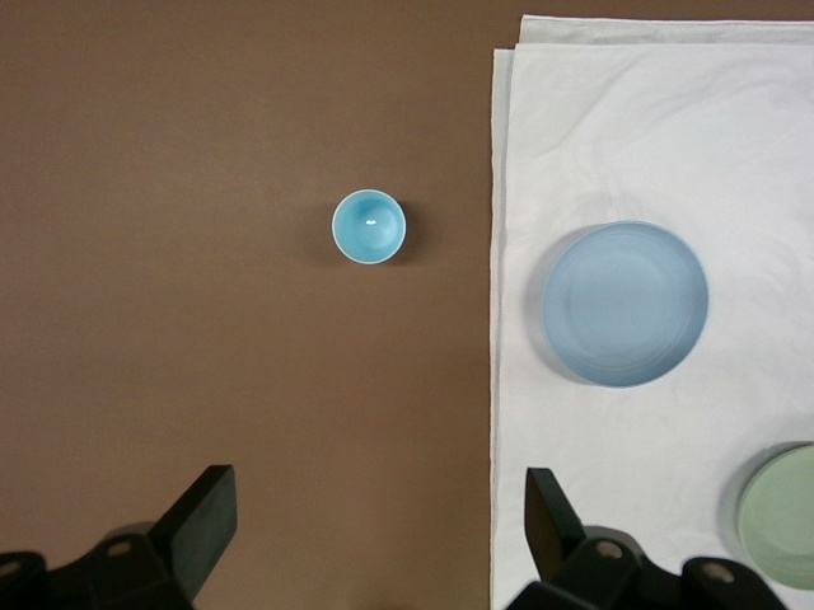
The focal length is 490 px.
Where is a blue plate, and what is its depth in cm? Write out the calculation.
Position in the image: (626, 292)
Opposite edges: (564, 364), (684, 244)
Size in pixels = √((684 - 564)² + (364 - 244)²) = 170 px
Real size ≈ 19.7 cm
Depth = focal length × real size / size in pixels = 490 × 19.7 / 170 = 56.8 cm
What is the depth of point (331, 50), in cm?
56.2
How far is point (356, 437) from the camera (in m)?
0.632
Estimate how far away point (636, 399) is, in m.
0.615
